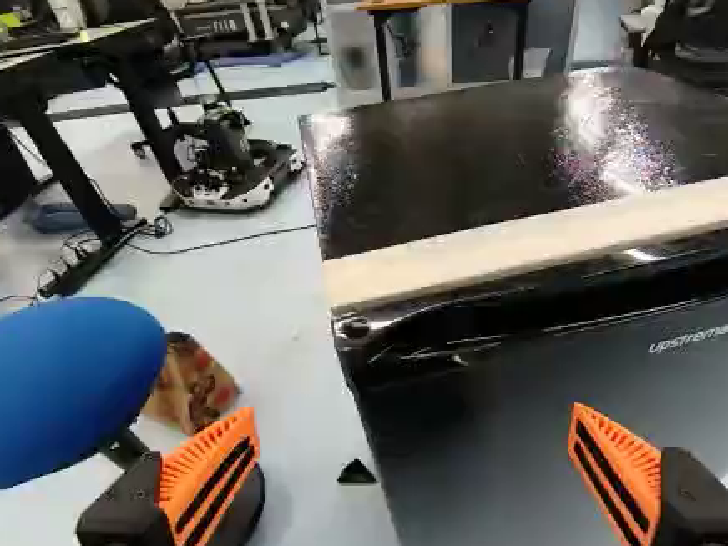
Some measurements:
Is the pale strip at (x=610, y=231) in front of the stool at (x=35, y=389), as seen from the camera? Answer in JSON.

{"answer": true}

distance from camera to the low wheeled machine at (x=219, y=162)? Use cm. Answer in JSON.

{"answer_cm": 218.6}

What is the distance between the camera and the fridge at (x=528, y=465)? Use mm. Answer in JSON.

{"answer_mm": 308}

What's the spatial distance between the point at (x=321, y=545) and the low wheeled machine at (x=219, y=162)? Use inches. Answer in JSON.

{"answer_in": 74.3}

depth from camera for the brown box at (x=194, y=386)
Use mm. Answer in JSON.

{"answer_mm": 1019}

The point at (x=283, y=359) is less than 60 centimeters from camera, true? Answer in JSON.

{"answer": false}

